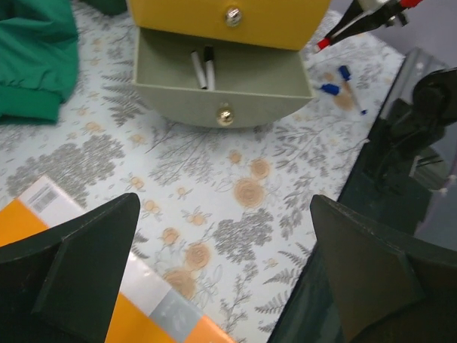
Question: Along the direction of approach, how far does the yellow drawer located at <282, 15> lie ahead of the tips? Reply in plain English.
Answer: The yellow drawer: 27.6 centimeters.

Question: Am I to the right of the pen located at <198, 69>, meaning I should slide left? (yes/no)
Answer: yes

Question: For the yellow drawer, what's the left/right correction for the gripper? Reply in plain English.
Answer: Looks like 6.5 centimeters to the right.

